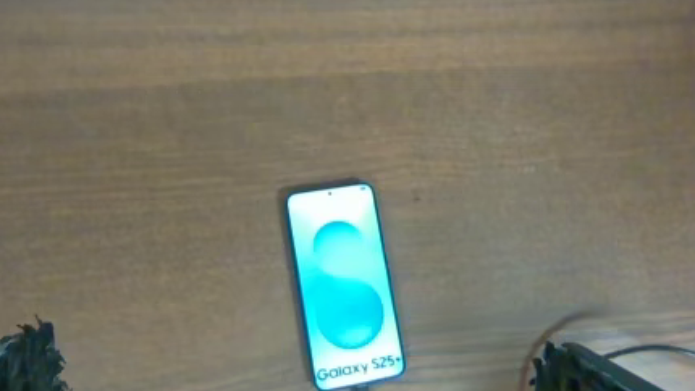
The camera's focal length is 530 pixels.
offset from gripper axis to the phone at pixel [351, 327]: 34 mm right / 216 mm down
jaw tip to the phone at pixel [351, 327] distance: 334 mm
